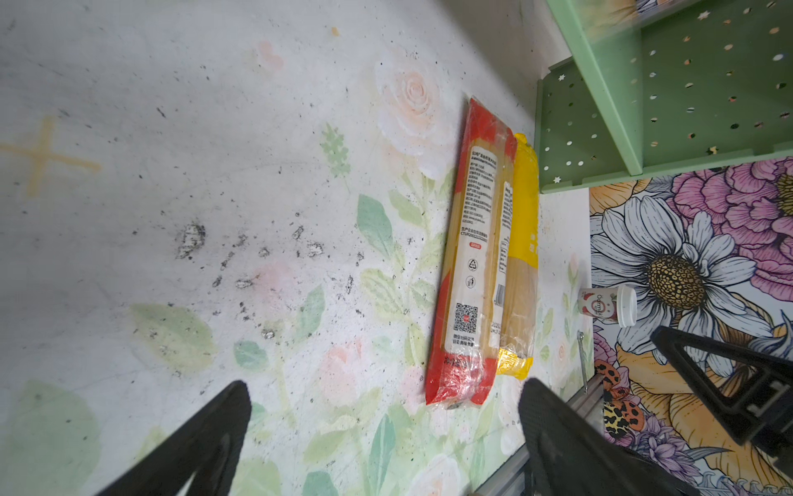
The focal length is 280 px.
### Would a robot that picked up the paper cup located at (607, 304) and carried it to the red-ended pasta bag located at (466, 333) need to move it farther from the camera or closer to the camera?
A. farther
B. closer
B

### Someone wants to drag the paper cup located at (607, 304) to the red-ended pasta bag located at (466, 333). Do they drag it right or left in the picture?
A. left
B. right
A

